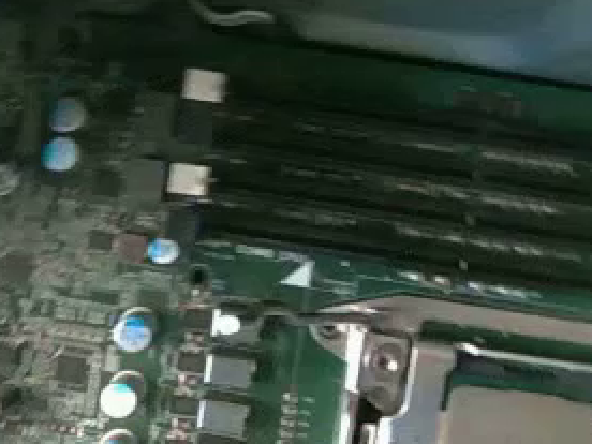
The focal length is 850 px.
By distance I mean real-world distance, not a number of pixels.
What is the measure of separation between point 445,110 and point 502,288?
0.041 metres

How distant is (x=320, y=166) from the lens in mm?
187

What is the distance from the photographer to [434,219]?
18.8cm

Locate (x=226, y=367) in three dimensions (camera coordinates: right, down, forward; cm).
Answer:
(-1.5, 3.1, 18.8)

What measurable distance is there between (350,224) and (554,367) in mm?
52

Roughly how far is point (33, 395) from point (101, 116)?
63 mm

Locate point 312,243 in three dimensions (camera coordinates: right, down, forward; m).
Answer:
(0.003, 0.004, 0.188)

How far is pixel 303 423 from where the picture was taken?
0.189m

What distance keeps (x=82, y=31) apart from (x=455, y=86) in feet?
0.276

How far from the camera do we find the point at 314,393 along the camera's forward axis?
7.43 inches

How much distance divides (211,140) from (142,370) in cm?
5.2

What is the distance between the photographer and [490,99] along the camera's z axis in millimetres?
187

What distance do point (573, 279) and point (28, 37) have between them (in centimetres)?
13.1

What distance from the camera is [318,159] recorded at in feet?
0.612

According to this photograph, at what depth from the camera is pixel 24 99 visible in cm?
18.5

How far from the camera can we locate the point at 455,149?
0.187m

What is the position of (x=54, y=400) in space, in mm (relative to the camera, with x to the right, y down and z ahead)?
(-53, 38, 189)

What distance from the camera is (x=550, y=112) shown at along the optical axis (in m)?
0.187
